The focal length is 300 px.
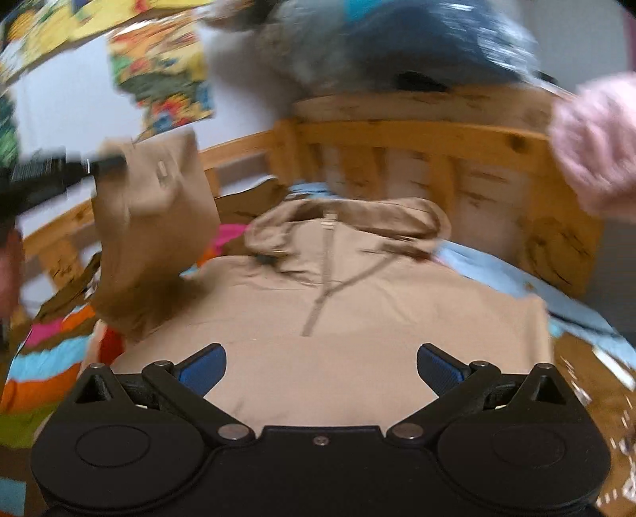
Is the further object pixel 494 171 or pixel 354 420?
pixel 494 171

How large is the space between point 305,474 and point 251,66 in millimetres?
908

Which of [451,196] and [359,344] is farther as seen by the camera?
[451,196]

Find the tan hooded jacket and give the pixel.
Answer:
[358, 318]

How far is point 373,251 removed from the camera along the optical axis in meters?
0.436

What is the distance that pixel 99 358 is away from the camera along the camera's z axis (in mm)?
370

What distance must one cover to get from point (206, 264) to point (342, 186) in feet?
1.212

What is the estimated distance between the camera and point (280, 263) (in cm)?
47.2

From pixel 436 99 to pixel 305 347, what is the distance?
16.63 inches

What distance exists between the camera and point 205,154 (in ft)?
2.213

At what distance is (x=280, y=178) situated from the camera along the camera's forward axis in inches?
31.31

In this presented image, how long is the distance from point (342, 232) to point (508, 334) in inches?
10.85

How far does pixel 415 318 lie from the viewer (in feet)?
1.057

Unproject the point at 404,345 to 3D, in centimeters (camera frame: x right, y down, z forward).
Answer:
(8.7, 7.6, 29.9)

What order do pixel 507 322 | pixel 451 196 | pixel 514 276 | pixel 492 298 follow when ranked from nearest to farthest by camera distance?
pixel 507 322
pixel 492 298
pixel 514 276
pixel 451 196

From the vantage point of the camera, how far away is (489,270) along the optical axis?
0.391 meters

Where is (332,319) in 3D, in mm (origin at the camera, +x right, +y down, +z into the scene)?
(13, 56, 362)

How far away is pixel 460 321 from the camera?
11.67 inches
